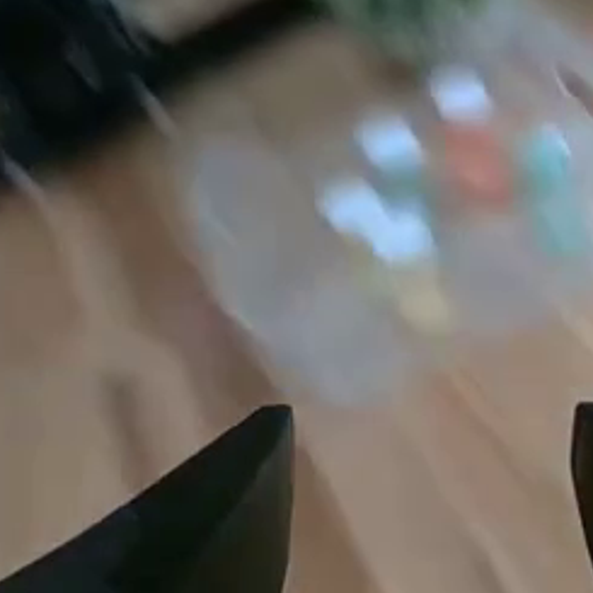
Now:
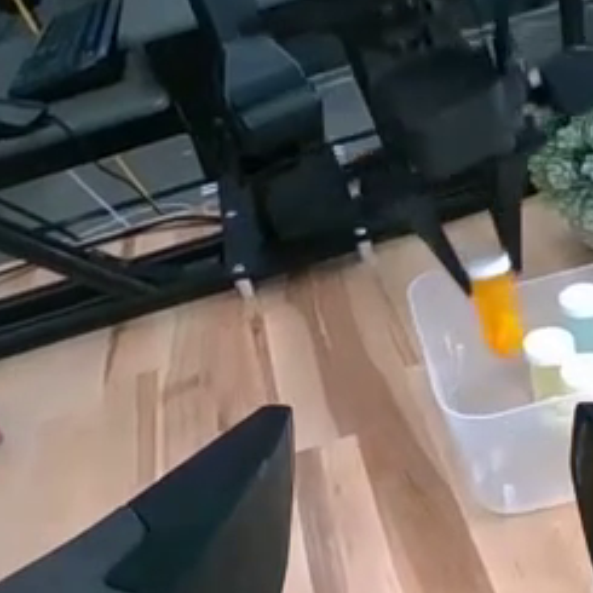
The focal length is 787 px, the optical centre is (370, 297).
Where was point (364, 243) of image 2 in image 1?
[147, 99]
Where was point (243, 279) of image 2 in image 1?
[19, 173]
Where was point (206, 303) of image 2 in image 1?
out of view
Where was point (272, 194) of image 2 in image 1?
[25, 67]
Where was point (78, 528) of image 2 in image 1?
out of view
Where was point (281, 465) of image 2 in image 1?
on the gripper
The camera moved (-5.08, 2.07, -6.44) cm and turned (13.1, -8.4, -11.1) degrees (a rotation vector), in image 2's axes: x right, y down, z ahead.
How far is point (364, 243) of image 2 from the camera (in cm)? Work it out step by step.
In image 1: (147, 99)
Lens distortion: small
Corrected for the turn = (147, 99) rotated by (-13.1, 8.4, 11.1) degrees = (295, 259)
Disparity in x = 295 - 364 = -69 px
Pixels from centre = 295 - 370 = -75 px
Depth = (focal length * move right - pixels from centre * move ahead) / disparity = (787 * (-5.08) - (-75) * (-6.44)) / (-69) = (-3997.96 - 483) / (-69) = -4480.96 / (-69) = 64.9 cm
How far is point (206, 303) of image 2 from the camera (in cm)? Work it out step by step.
In image 1: out of view, so can't triangulate
Depth by eye: about 65.5 cm
